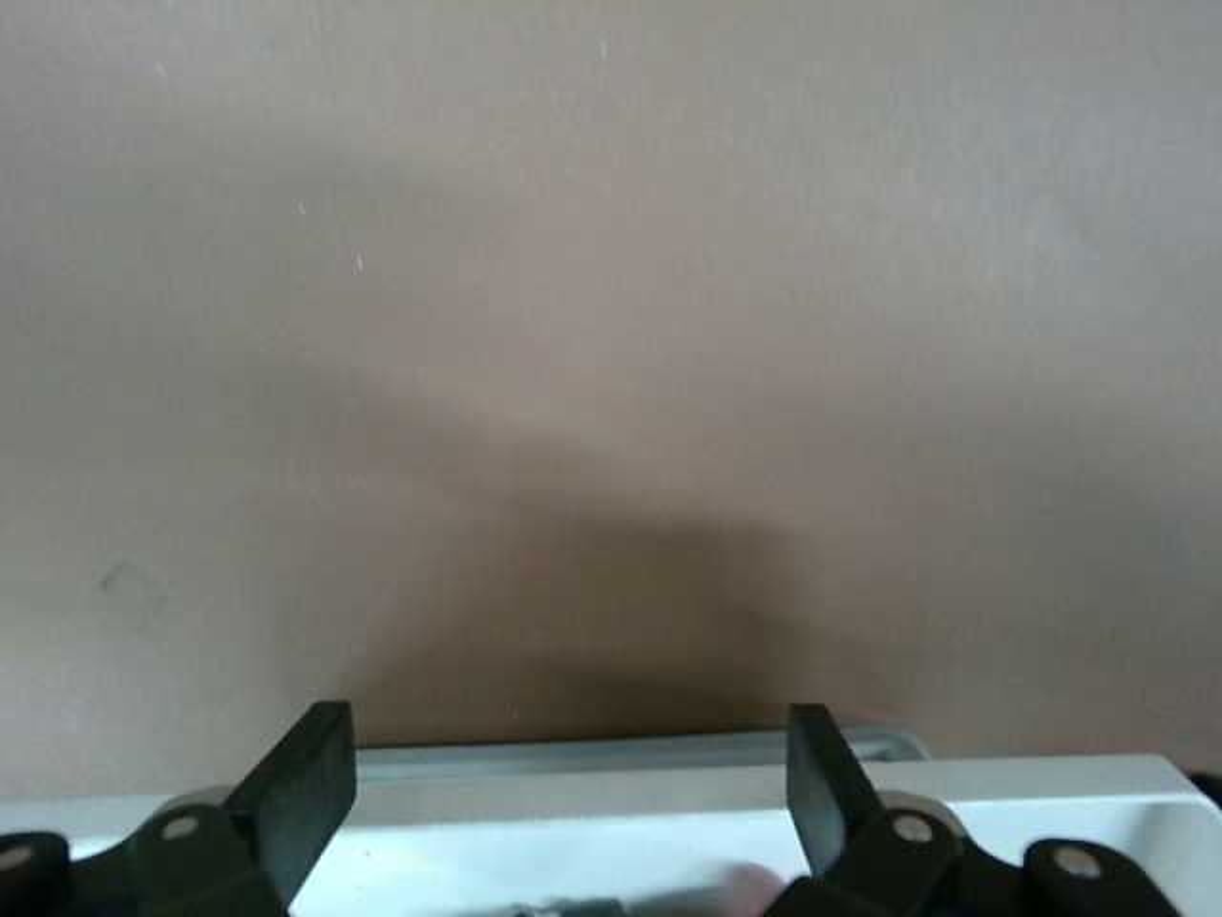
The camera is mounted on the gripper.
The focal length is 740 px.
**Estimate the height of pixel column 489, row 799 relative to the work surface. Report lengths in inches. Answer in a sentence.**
It's 5.0in up.

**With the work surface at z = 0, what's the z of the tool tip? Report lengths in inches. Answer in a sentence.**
The drop is 5.4in.

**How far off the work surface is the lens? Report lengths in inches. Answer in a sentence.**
The camera is at 10.6in.

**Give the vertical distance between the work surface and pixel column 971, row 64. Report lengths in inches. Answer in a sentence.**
Its height is 0.0in.

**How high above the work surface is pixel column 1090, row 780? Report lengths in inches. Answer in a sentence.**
Its height is 4.4in.

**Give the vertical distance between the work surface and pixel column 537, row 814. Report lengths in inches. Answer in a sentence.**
Its height is 5.1in.

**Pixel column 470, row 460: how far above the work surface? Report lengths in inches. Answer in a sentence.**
It's 0.0in up.

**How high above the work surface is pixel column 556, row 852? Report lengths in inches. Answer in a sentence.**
Its height is 5.0in.

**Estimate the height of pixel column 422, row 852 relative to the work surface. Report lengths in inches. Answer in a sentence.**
It's 5.2in up.

